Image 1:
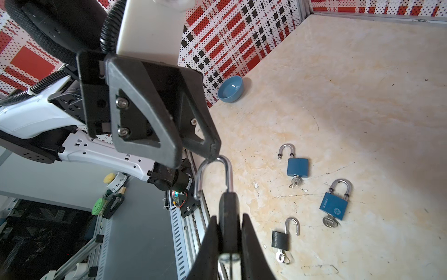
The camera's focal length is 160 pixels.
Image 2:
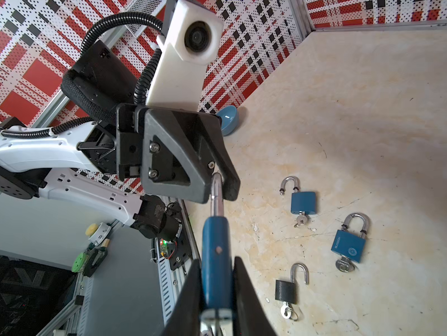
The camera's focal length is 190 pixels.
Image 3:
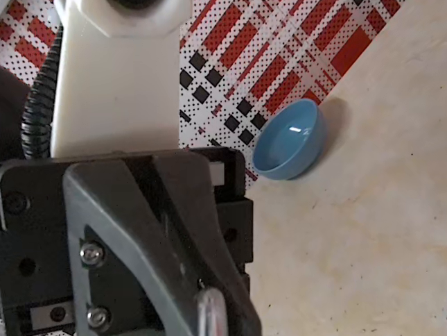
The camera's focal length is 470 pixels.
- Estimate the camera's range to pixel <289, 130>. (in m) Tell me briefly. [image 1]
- Pixel <289, 130> sits about 0.438 m away.
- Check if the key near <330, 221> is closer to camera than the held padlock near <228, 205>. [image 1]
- no
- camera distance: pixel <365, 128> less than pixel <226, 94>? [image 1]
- yes
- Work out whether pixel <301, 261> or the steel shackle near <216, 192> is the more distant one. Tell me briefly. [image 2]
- That's pixel <301, 261>.
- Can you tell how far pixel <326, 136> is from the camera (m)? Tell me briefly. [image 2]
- 0.439 m from the camera.
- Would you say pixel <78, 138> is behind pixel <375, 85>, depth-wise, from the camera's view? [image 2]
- no
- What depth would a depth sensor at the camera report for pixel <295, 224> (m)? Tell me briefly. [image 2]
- I'd estimate 0.380 m.
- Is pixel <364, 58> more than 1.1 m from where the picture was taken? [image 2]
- no
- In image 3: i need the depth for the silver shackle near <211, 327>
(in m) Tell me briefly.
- Around 0.096 m.
